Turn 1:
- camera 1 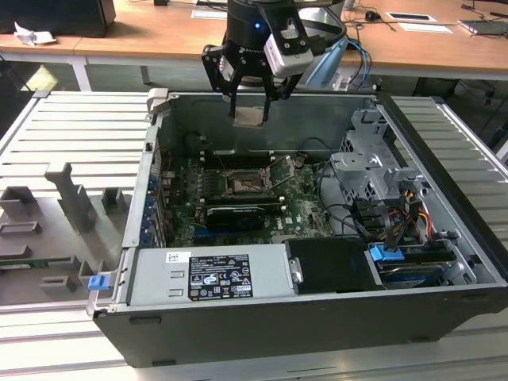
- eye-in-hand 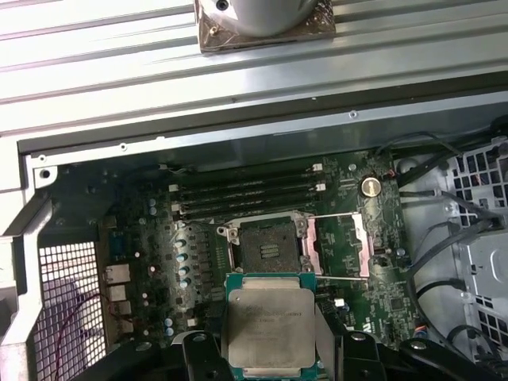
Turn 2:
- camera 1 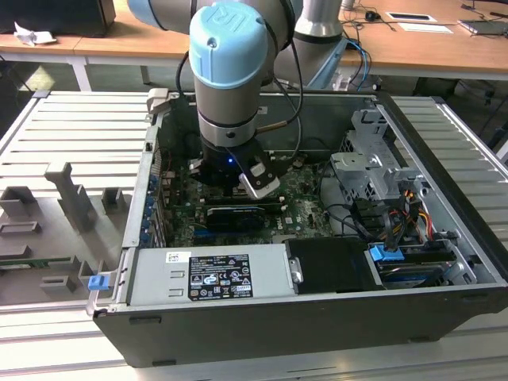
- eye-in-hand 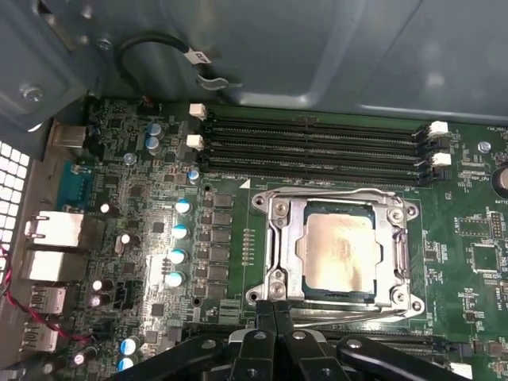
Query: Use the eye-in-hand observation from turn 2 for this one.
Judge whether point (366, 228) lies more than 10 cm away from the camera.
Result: Yes
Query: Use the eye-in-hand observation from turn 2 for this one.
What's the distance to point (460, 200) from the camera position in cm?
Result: 19.7 cm
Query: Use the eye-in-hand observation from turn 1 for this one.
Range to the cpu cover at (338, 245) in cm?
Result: 32.7 cm
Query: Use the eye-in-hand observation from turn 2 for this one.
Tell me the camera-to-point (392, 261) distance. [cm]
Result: 18.0 cm
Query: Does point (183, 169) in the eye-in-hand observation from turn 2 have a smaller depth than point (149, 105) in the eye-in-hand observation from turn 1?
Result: Yes
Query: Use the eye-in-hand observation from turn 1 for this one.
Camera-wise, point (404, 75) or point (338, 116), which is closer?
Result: Point (338, 116)
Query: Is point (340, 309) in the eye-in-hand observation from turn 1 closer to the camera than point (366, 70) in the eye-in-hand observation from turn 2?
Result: No
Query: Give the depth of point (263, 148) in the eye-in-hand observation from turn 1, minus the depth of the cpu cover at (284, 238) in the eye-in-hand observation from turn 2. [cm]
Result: 8.8 cm
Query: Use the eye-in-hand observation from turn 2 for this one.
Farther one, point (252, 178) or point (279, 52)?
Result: Point (252, 178)
